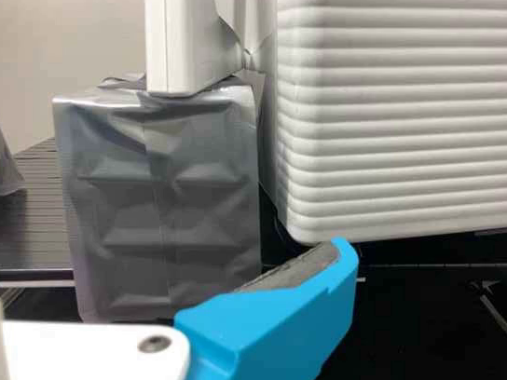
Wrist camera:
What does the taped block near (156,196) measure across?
4in
